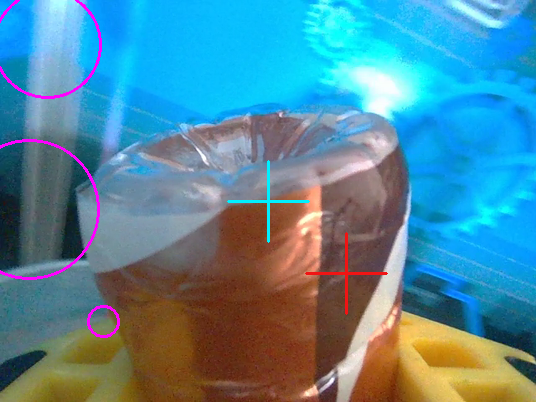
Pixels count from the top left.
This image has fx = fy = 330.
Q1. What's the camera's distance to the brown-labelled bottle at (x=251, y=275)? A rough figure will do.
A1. 2 in.

